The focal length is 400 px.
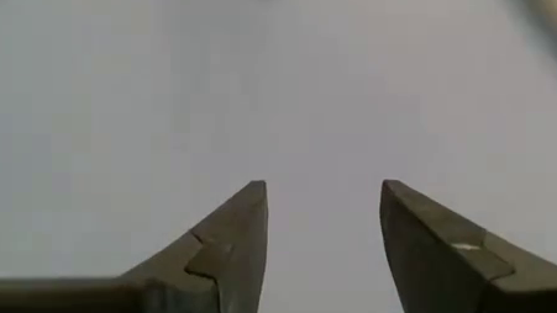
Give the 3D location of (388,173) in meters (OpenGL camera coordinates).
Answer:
(0.094, -0.014, -0.342)

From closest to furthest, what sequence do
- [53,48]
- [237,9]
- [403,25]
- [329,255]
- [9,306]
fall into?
[9,306]
[329,255]
[53,48]
[237,9]
[403,25]

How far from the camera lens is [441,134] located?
37.4 cm

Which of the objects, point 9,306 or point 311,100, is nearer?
point 9,306

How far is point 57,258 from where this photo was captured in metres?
0.26

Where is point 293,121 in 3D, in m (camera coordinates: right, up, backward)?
(0.013, 0.031, -0.345)

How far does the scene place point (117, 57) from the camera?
0.34m

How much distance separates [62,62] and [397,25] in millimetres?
332

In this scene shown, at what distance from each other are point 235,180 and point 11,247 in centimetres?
15.0

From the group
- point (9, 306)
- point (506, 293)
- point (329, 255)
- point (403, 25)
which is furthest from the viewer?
point (403, 25)

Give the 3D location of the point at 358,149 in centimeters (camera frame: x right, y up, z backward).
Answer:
(7.0, 0.6, -34.7)

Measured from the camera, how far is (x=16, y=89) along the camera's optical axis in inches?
12.01

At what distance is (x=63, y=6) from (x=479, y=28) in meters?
0.44

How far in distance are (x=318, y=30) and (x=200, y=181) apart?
0.20 meters

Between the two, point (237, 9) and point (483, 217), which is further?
point (237, 9)

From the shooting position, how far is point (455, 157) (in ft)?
1.20

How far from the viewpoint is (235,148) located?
32.2 centimetres

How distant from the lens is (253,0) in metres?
0.40

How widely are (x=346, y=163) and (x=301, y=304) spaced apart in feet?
0.39

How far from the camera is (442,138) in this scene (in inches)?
14.66

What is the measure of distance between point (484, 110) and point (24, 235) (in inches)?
16.18

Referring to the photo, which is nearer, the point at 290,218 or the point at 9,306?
the point at 9,306

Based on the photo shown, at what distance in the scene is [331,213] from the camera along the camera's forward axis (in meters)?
0.31
